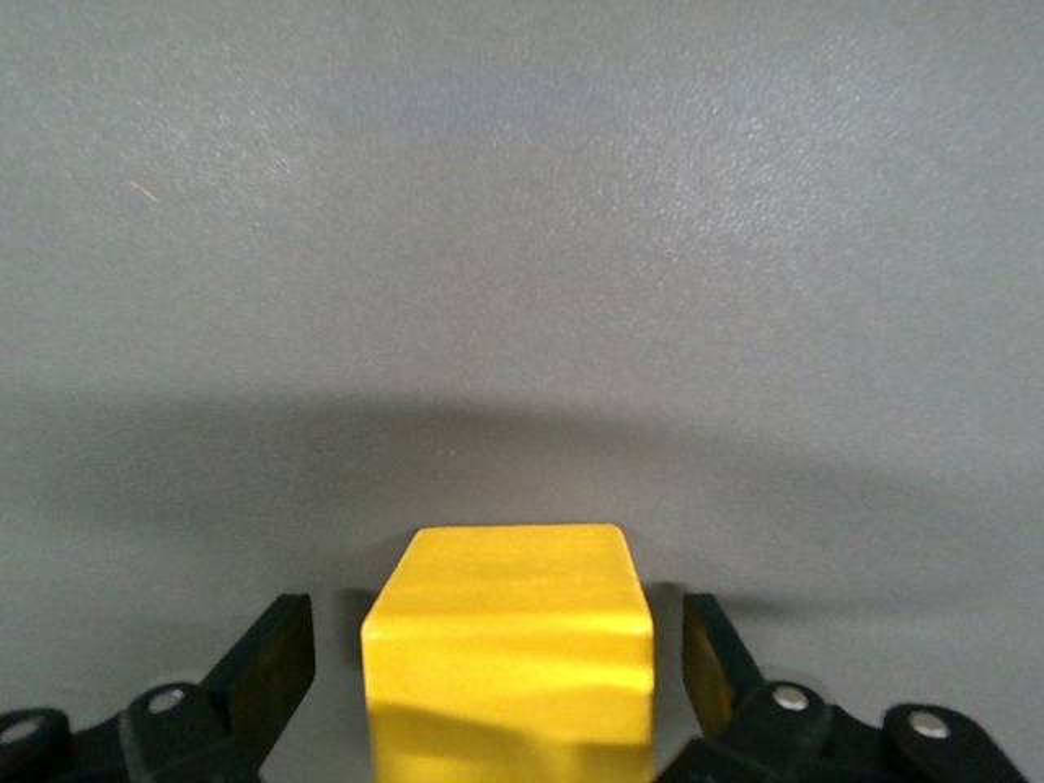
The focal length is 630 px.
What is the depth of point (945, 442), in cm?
15.3
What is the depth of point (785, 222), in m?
0.147
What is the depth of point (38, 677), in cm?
16.0
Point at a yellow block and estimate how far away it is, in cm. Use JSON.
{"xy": [509, 635], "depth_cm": 10.6}
